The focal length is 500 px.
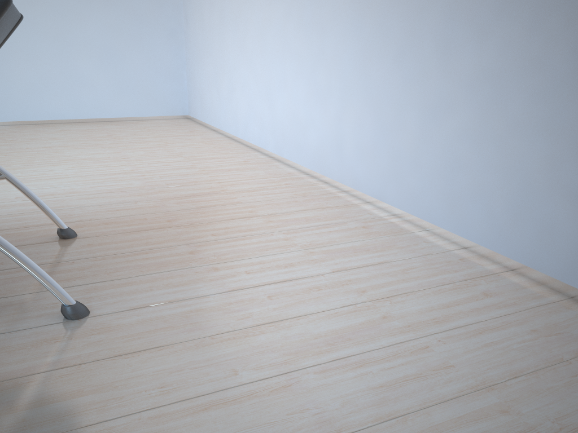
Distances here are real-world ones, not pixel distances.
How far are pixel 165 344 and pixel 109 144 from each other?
11.3 feet

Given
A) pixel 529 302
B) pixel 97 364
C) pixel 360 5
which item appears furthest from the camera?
pixel 360 5

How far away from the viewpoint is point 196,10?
5.44m

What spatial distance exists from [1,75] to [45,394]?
17.3ft

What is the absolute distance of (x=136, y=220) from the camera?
2.43 m

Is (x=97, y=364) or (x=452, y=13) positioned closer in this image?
(x=97, y=364)

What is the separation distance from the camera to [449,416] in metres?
1.13

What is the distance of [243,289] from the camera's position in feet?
5.68

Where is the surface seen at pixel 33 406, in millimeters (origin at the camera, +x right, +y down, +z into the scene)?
(-585, 436, 1146)

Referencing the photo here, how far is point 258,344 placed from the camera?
4.60ft

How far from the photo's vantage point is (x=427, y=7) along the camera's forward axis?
218 cm

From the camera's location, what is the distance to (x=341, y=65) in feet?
9.42

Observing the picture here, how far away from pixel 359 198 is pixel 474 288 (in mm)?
1184

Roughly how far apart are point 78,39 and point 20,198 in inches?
137

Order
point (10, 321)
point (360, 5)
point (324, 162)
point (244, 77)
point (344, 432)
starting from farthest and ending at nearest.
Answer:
point (244, 77)
point (324, 162)
point (360, 5)
point (10, 321)
point (344, 432)

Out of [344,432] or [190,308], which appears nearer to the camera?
[344,432]

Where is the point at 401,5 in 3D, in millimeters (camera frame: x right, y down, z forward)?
(524, -984, 2331)

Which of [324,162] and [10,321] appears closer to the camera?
[10,321]

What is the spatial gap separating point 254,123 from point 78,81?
2677mm

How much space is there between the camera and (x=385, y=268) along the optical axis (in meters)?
1.92

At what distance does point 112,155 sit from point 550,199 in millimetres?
3257

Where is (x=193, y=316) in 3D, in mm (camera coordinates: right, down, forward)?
(-295, 309, 1552)

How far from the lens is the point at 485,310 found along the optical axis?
63.4 inches
